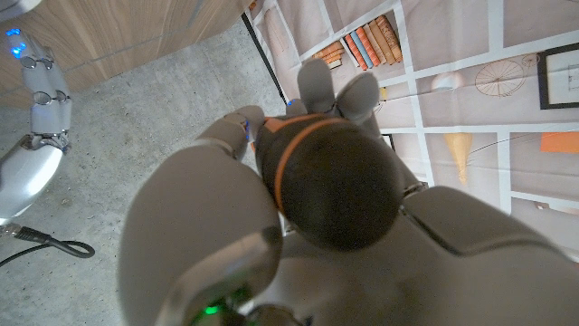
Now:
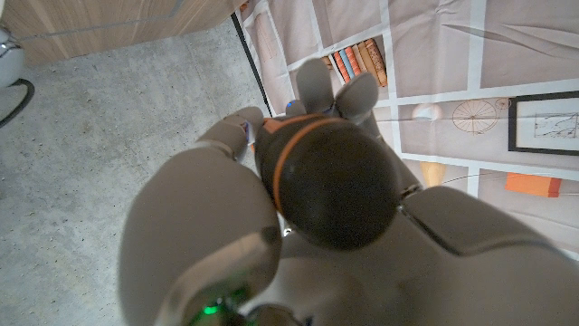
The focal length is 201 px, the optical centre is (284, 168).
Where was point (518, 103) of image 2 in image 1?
[548, 57]
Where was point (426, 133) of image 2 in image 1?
[448, 103]
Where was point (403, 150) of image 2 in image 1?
[424, 125]
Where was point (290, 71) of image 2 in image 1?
[303, 62]
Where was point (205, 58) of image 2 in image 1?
[221, 61]
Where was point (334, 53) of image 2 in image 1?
[345, 37]
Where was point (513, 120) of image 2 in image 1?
[543, 76]
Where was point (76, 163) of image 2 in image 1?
[122, 170]
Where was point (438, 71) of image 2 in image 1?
[455, 37]
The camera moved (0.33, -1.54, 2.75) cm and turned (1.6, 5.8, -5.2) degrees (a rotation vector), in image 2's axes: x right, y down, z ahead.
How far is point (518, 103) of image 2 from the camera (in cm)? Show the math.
In image 1: (548, 57)
Lens distortion: small, but non-square pixels can throw off triangulation
Estimated depth ≈ 34.6 cm
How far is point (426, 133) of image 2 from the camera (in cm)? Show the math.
In image 1: (448, 103)
Lens distortion: small, but non-square pixels can throw off triangulation
Estimated depth ≈ 48.0 cm
